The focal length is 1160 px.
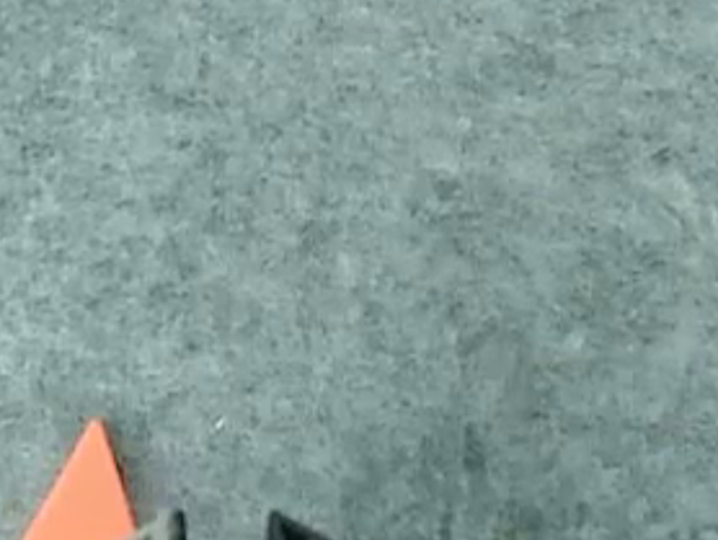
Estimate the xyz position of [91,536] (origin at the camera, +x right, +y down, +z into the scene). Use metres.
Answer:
(-0.043, 0.043, 0.183)

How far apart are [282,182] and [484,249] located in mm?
42

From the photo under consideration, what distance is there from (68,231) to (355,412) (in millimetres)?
64

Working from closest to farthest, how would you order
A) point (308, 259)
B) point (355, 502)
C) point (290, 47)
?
point (355, 502)
point (308, 259)
point (290, 47)

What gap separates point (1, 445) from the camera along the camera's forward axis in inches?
7.80

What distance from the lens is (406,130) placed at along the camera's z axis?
0.798 feet

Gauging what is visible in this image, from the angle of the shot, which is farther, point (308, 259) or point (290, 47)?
point (290, 47)

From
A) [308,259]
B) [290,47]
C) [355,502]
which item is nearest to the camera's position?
[355,502]

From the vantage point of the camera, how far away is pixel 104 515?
185 mm

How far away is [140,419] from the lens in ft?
0.671

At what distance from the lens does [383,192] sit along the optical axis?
0.772 ft

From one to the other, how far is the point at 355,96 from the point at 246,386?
2.72 inches

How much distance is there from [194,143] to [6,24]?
46mm

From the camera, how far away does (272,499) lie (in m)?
0.201

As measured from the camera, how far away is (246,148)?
235mm

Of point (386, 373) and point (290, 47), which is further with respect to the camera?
point (290, 47)

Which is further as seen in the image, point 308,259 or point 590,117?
point 590,117

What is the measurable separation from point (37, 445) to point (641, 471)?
4.31 inches

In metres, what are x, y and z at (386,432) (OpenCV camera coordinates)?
(0.005, 0.030, 0.211)

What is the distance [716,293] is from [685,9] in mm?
72

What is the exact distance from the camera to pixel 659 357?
227mm

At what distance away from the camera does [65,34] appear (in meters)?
0.241

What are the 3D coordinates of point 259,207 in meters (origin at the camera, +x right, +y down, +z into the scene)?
(-0.019, -0.012, 0.229)
